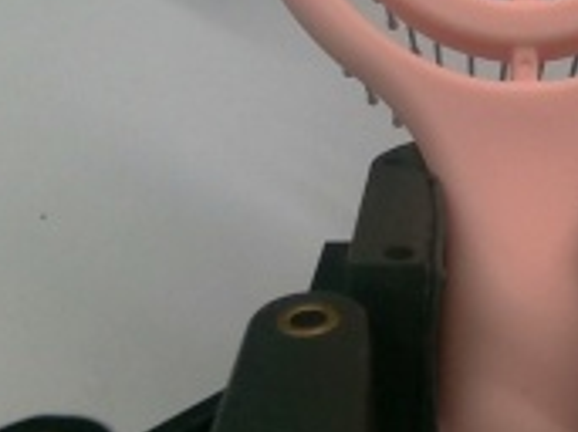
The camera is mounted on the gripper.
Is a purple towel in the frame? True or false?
false
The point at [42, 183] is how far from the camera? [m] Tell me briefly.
The depth is 0.217 metres.
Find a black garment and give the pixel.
The camera can't see the black garment from here.
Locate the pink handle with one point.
[525, 308]
